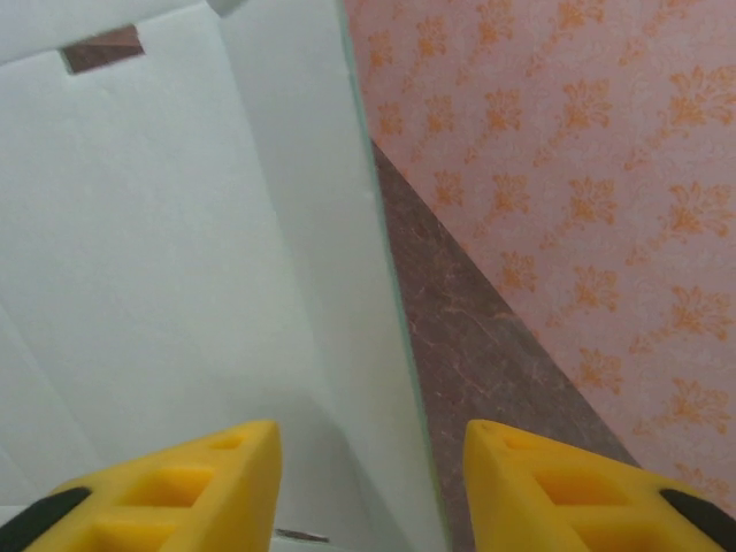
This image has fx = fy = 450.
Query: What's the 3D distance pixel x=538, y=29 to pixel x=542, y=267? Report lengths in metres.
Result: Approximately 0.253 m.
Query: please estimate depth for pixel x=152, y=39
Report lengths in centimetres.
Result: Approximately 8.0 cm.
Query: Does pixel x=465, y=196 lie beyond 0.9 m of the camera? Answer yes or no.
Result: No.
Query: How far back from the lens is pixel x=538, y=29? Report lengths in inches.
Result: Approximately 18.0 in.
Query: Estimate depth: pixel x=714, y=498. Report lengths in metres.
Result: Approximately 0.440 m.
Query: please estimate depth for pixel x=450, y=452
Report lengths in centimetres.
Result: Approximately 41.1 cm.
